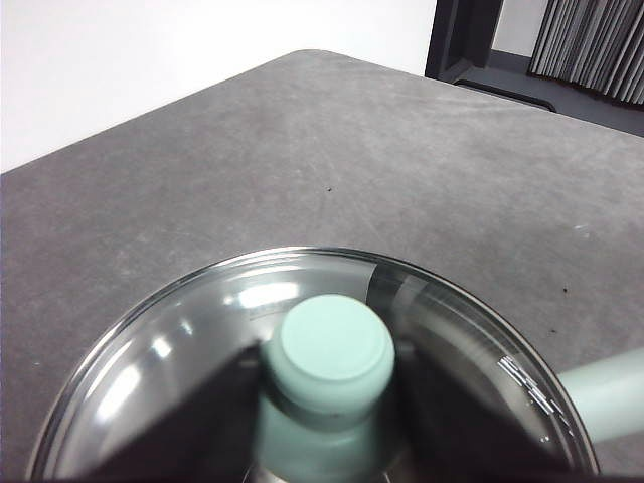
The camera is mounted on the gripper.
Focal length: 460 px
From the viewpoint of this photo, the point at (x=167, y=360) is 15.6 cm away.
The distance between the lens and the point at (x=349, y=284) is 18.3 cm.
As for the point at (x=154, y=177) and the point at (x=163, y=44), the farther away is the point at (x=163, y=44).
Seen from the camera, the point at (x=59, y=376) lies at a depth of 30.5 cm.
The z-distance from the camera to the point at (x=348, y=95) is 68.3 cm.
The segment joining the point at (x=90, y=102) and the point at (x=349, y=284) has a length of 48.3 cm.
